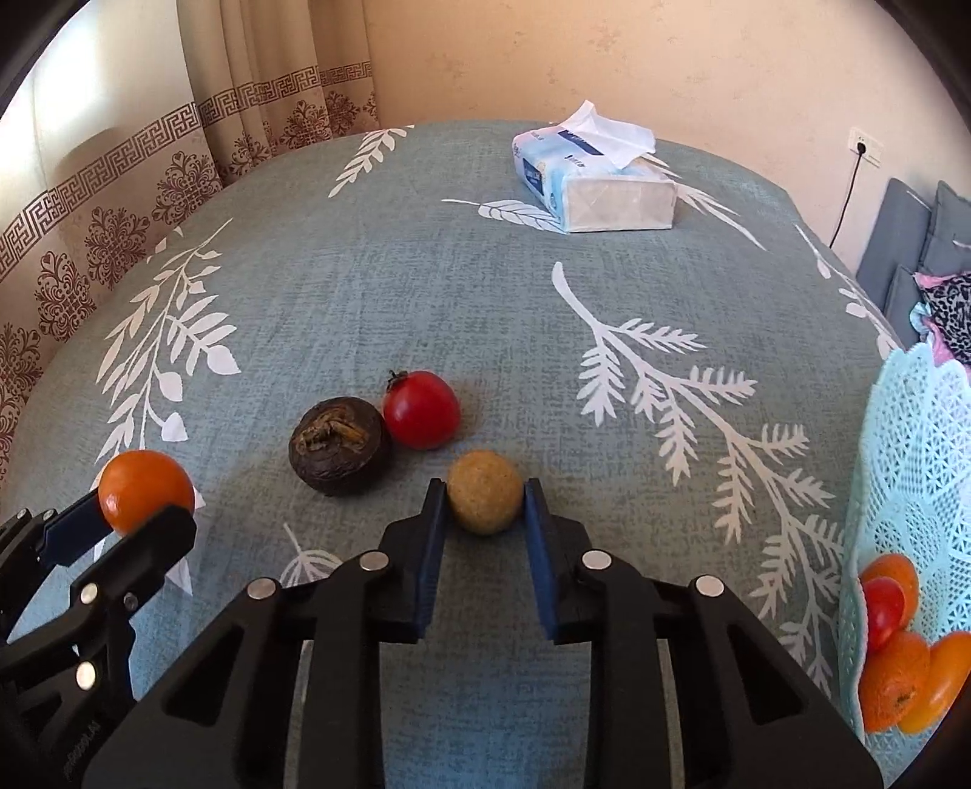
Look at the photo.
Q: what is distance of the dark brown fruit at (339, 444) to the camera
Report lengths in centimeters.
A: 12.4 centimeters
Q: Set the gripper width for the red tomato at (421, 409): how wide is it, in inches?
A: 1.2 inches
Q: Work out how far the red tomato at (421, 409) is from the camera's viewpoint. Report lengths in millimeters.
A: 132 millimeters
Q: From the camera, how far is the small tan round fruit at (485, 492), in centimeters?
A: 11.2 centimeters
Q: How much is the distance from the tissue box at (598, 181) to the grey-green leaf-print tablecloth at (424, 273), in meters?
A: 0.129 meters
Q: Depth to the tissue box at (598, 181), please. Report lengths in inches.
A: 8.1 inches
